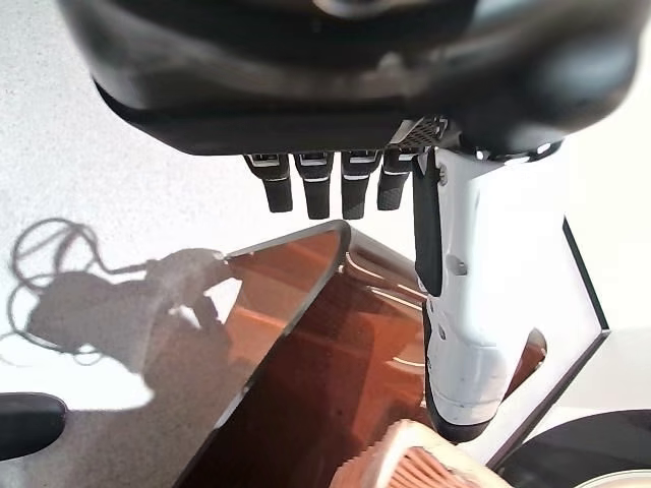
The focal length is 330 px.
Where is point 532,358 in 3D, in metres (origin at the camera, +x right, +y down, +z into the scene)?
(0.207, 0.124, 0.339)

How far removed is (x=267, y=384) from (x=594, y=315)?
166.7 centimetres

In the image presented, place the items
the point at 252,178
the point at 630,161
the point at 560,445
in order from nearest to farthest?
the point at 560,445 < the point at 252,178 < the point at 630,161

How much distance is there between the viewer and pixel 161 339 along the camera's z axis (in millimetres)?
456

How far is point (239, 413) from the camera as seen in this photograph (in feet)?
0.821

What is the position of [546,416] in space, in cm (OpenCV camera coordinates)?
(61.0, 50.9, 93.1)

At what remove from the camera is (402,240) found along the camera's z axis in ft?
2.605

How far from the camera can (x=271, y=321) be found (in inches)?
21.71

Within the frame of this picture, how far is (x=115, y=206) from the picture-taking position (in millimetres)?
469

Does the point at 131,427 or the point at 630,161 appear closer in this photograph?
the point at 131,427

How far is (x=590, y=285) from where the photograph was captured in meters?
1.401

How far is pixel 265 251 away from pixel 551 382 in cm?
113.4

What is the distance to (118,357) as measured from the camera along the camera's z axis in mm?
423

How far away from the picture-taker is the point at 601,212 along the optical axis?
127.8cm

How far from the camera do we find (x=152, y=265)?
0.475 meters

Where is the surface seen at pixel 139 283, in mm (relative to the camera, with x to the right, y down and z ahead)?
(-274, 62, 460)

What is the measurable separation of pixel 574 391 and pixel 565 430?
0.801 m

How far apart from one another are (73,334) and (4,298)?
8.3 centimetres

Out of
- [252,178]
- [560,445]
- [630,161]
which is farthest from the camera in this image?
[630,161]

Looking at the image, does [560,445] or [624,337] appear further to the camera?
[624,337]

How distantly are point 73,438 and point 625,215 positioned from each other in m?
1.663

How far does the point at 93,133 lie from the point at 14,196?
0.133m
